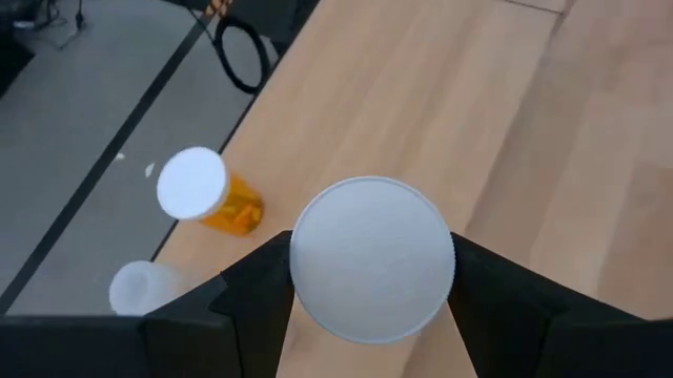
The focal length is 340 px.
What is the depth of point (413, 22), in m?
0.279
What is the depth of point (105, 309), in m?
1.215
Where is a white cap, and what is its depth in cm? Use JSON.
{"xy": [371, 257], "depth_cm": 8.8}
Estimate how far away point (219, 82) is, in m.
1.440
